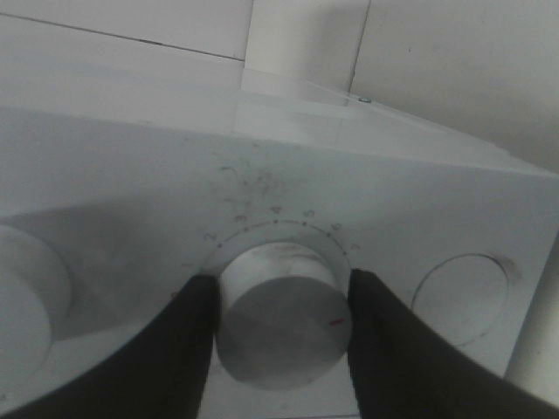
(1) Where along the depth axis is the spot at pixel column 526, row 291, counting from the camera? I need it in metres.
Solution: 0.149 metres.
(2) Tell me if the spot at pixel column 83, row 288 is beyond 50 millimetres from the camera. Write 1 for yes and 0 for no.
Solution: 1
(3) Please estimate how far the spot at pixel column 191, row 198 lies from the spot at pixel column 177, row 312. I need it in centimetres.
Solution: About 3.2 centimetres.
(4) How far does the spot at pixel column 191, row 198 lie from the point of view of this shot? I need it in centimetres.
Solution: Approximately 11.4 centimetres.
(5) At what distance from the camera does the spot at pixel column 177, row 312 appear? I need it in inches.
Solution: 3.7 inches, roughly.
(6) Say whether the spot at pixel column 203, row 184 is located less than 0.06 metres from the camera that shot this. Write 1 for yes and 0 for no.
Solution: 0
